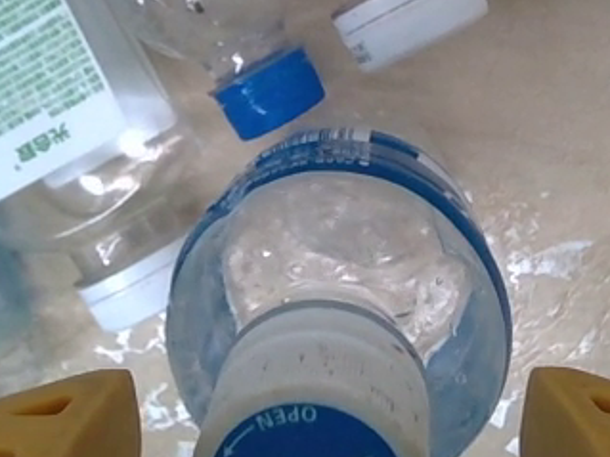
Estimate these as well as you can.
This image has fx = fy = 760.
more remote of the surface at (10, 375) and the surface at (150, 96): surface at (10, 375)
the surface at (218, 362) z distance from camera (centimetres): 13.0
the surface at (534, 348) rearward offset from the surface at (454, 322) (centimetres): 13.1
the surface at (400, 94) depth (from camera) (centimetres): 24.0
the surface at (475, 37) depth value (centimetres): 23.3
